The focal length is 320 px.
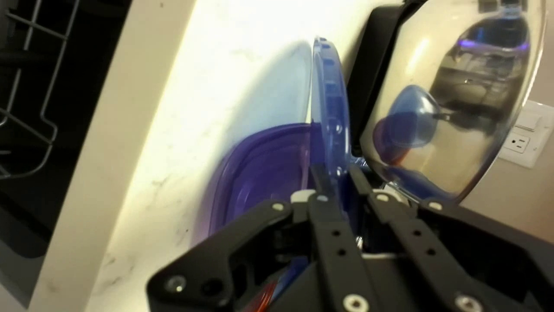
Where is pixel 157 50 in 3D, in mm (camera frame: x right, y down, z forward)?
(-58, -50, 151)

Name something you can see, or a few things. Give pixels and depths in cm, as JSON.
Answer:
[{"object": "bowl", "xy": [432, 65], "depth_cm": 30.4}, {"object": "lid", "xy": [331, 95], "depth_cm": 17.0}]

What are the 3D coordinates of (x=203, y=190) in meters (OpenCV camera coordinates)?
(-0.049, 0.022, 0.205)

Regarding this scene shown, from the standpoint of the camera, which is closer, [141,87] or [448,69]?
[141,87]

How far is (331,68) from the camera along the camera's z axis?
0.179 metres

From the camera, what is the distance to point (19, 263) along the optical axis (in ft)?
0.828

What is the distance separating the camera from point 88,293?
161 mm

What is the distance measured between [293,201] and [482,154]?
0.206 meters

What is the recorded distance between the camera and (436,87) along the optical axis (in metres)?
0.300

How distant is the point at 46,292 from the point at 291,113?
0.671 ft

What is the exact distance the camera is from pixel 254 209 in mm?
120

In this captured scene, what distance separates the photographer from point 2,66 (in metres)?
0.325

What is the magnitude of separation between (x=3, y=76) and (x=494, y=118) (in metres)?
0.497

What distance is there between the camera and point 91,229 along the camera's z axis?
0.161 meters

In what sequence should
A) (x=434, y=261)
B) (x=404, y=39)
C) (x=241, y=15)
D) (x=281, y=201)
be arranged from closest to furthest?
(x=434, y=261) → (x=281, y=201) → (x=241, y=15) → (x=404, y=39)

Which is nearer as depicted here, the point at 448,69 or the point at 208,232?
the point at 208,232

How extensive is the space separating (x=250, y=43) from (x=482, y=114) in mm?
203

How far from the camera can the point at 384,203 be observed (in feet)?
0.412
